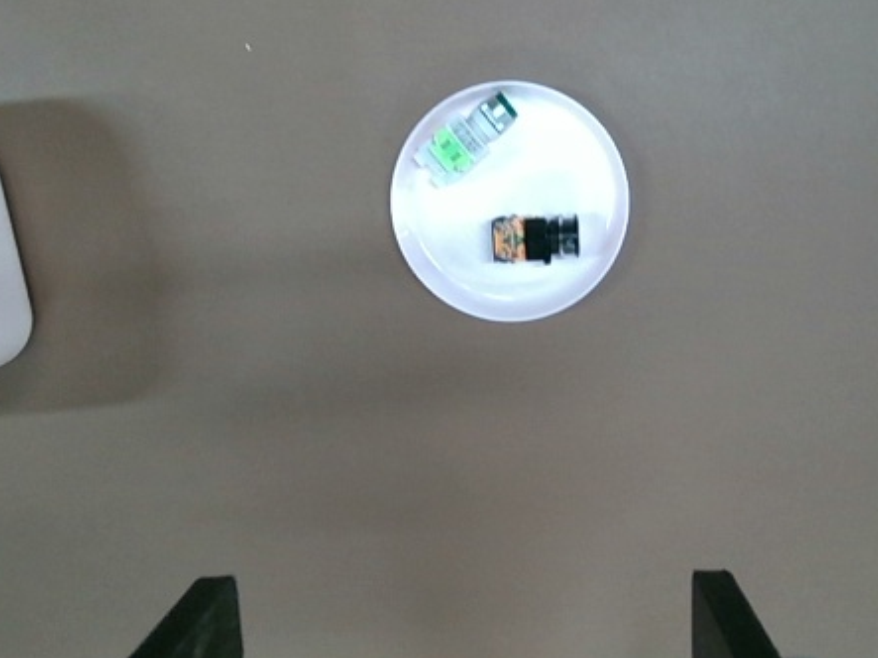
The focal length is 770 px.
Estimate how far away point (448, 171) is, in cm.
58.1
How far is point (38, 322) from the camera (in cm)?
65.1
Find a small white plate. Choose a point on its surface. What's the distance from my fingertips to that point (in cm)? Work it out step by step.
Where the fingertips would meet: pixel (465, 587), depth ≈ 16.4 cm
Small white plate: pixel (553, 165), depth ≈ 59.9 cm
Forward = object depth - fingertip depth = 59.9 - 16.4 = 43.5 cm
Right of the fingertips ≈ 4.0 cm
Down from the fingertips ≈ -17.1 cm
Distance = √(forward² + right² + down²) = √(43.5² + 4.0² + (-17.1)²) = 46.9 cm
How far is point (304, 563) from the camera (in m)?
0.69
